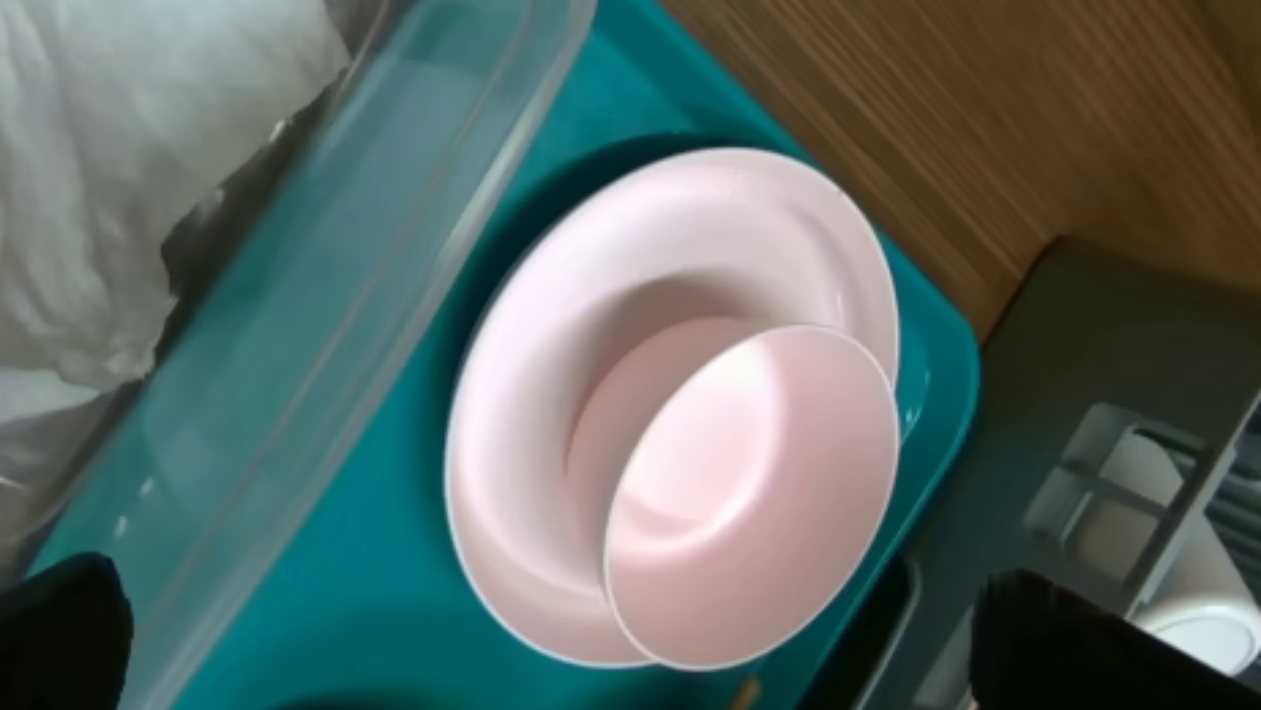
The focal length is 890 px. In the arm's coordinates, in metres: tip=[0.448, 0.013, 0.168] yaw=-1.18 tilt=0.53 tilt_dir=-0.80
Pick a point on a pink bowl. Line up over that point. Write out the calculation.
Pink bowl: at (754, 490)
Going straight down, the gripper lands at: (362, 395)
Error right in the image ≈ 0.179 m
Error up in the image ≈ -0.107 m
Image right, in the arm's axes = (cos(yaw), sin(yaw)) = (cos(-1.18), sin(-1.18)) = (0.381, -0.925)
Image up, in the arm's axes = (-sin(yaw), cos(yaw)) = (0.925, 0.381)
Move = error right × image right + error up × image up = 0.179 × (0.381, -0.925) + (-0.107) × (0.925, 0.381) = (-0.031, -0.206) m
Target = tip + move = (0.448, 0.013) + (-0.031, -0.206) = (0.417, -0.193) m
Distance to move = √((-0.031)² + (-0.206)²) = 0.208 m
Lined up before the move (within 0.02 m)? 0.208 ≥ 0.02, so no
